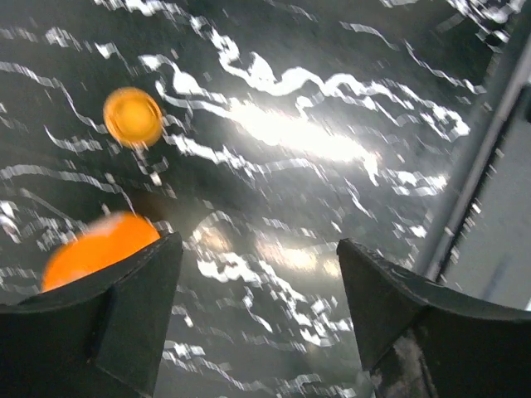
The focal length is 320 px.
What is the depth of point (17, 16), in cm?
22.7
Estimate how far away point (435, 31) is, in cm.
27.7
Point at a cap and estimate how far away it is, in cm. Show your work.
Location: (131, 114)
Opposite edges: (132, 88), (132, 146)
Span in pixels = 146 − 88 = 58 px
Actual span ≈ 4.4 cm
Distance = focal length × actual span ÷ span in pixels = 320 × 4.4 ÷ 58 = 24.3 cm
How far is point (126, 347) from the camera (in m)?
0.092
